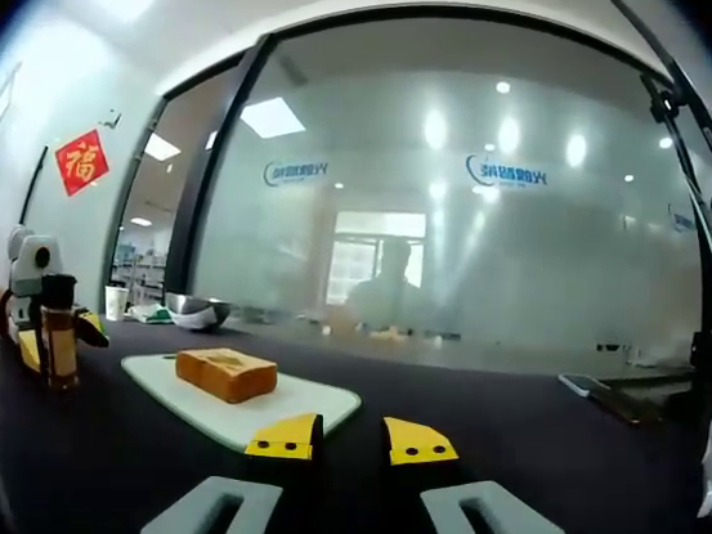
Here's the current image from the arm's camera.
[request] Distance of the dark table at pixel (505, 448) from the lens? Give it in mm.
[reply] 183 millimetres
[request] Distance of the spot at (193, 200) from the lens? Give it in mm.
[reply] 911 millimetres
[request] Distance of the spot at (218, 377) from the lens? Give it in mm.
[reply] 236 millimetres
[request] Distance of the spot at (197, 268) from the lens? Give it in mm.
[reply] 906 millimetres
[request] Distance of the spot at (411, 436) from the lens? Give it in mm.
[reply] 83 millimetres
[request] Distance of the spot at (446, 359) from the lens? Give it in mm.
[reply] 631 millimetres
